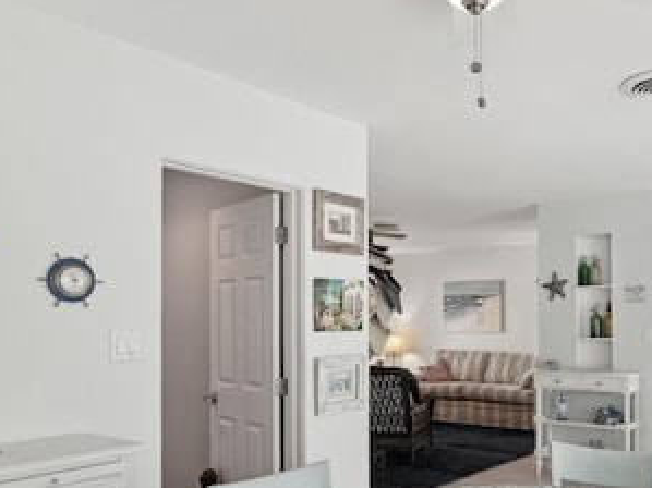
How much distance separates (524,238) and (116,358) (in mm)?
6737

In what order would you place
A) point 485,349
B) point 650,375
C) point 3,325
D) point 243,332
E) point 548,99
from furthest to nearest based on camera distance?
point 485,349
point 650,375
point 243,332
point 548,99
point 3,325

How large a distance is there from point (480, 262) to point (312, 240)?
6118 millimetres

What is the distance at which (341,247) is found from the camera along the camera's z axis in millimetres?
3646

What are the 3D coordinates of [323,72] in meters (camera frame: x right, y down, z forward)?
(0.02, -0.74, 3.05)

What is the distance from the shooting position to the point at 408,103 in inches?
134

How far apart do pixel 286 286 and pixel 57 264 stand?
1155mm

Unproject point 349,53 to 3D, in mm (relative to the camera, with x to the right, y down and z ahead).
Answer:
(120, -762, 2814)

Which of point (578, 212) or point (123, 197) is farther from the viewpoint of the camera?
point (578, 212)

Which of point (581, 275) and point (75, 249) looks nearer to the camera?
point (75, 249)

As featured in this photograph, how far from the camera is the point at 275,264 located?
11.6 feet

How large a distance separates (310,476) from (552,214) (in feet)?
14.7

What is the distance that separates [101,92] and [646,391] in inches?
179

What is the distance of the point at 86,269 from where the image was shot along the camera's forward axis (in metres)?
2.69

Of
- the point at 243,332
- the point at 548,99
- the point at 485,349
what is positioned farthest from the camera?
the point at 485,349

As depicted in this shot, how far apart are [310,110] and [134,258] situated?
1229 millimetres

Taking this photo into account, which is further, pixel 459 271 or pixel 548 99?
pixel 459 271

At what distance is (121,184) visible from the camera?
2828 mm

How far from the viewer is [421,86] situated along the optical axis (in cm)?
314

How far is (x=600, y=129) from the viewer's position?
12.1 ft

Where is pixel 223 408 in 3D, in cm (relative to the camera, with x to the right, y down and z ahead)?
(-56, 96, 396)

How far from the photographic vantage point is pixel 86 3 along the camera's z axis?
8.47ft

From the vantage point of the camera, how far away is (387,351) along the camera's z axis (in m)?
9.74
